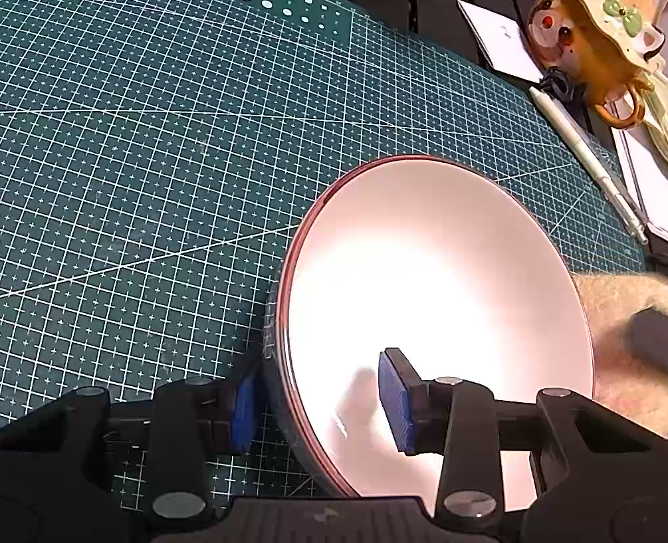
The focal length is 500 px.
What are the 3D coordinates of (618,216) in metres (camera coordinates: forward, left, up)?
(0.328, -0.215, 0.039)

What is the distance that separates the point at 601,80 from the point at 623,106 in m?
0.039

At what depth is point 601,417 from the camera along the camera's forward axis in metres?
0.082

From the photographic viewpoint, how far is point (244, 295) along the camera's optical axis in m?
0.178

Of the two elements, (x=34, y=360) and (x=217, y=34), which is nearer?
(x=34, y=360)

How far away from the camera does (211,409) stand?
0.330 feet

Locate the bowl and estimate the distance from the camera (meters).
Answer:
[432, 313], 0.160 meters

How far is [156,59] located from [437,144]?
5.94 inches

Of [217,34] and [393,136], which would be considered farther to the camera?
[393,136]

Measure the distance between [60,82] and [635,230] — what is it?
0.377 meters

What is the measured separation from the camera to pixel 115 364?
149mm

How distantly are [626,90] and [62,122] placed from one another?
0.386m

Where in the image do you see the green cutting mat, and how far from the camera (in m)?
(93, 153), 0.167 m

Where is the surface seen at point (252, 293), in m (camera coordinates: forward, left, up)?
(0.180, 0.030, -0.008)

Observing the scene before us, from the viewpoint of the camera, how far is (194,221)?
0.178 m

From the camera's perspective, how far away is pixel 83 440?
75 mm

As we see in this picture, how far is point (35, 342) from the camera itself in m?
0.138

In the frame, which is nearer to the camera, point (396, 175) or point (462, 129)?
point (396, 175)

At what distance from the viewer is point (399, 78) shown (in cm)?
26.4
